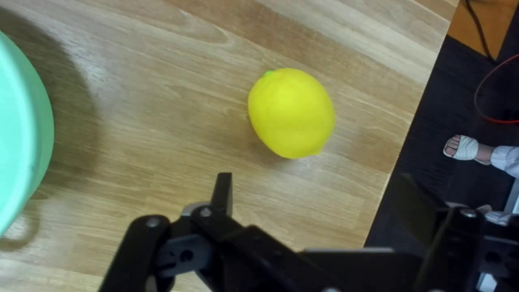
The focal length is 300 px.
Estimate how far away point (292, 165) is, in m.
0.228
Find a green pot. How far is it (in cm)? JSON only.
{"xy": [42, 121], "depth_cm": 15.0}
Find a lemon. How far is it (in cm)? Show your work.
Position in the image: (291, 113)
Edge pixels: (283, 68), (299, 158)
Size in the image = sqrt((299 - 283)^2 + (158 - 68)^2) = 91 px
Real size ≈ 5.6 cm
Distance from the camera = focal length * real size / size in the image = 300 * 5.6 / 91 = 18.5 cm
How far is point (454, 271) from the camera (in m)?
0.077
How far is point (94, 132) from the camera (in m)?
0.192
